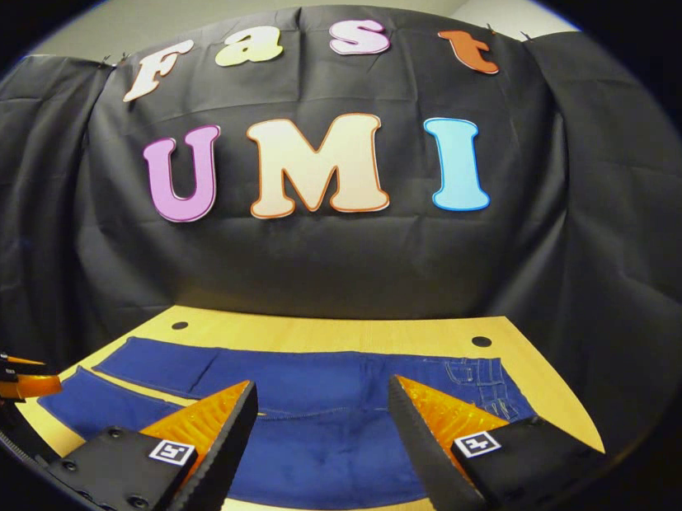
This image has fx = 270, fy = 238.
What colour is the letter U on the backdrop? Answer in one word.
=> Purple
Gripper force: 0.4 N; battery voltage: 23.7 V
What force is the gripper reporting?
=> 0.4 N
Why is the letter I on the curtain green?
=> The letter I is actually blue, not green.
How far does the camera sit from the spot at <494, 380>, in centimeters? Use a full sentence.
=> From the lens, the spot at <494, 380> is about 39.5 cm away.
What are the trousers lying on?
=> A light wooden table
